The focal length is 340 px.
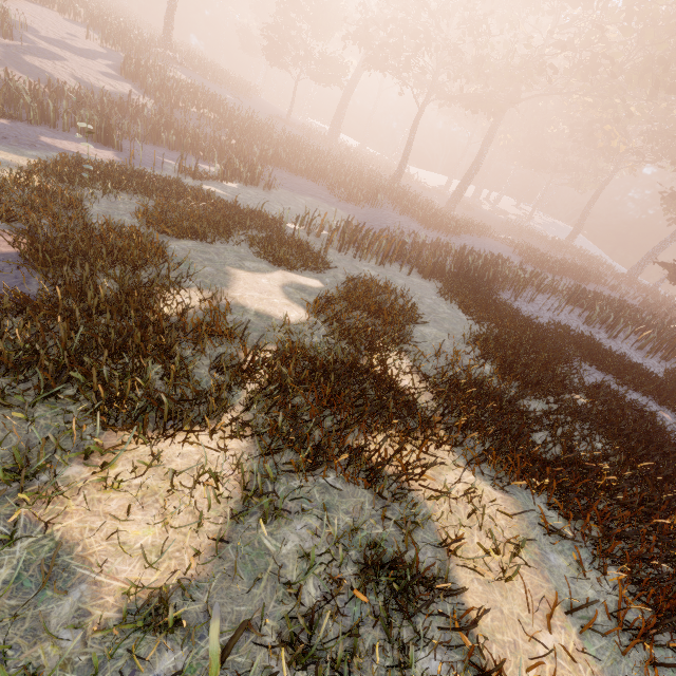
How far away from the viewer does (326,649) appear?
8.66ft

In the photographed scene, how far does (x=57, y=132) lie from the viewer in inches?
558

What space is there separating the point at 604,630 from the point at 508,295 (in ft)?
48.0

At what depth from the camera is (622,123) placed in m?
35.9

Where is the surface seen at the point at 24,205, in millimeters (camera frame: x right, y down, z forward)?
(-7311, -3095, 7891)

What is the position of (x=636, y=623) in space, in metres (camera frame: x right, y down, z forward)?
(3.38, 3.24, 3.83)

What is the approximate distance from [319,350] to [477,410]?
330cm

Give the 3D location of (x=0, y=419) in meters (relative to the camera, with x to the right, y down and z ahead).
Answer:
(-3.45, 0.84, 3.45)

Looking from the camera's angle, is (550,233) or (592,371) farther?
(550,233)

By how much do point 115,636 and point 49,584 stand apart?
2.14 ft

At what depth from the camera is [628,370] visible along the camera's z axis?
1170 centimetres

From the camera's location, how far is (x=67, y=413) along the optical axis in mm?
3732

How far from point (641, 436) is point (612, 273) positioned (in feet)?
156

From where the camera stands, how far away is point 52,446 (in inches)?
134

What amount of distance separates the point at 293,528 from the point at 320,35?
158 feet

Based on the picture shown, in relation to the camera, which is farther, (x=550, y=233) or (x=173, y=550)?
(x=550, y=233)

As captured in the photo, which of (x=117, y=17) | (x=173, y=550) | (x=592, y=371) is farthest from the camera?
(x=117, y=17)

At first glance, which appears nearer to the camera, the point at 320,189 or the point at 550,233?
the point at 320,189

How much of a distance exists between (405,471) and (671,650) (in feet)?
10.7

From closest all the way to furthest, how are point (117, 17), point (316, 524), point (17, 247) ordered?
1. point (316, 524)
2. point (17, 247)
3. point (117, 17)

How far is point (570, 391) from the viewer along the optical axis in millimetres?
8602

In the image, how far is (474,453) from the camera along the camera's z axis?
544cm

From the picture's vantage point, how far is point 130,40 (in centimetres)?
2848
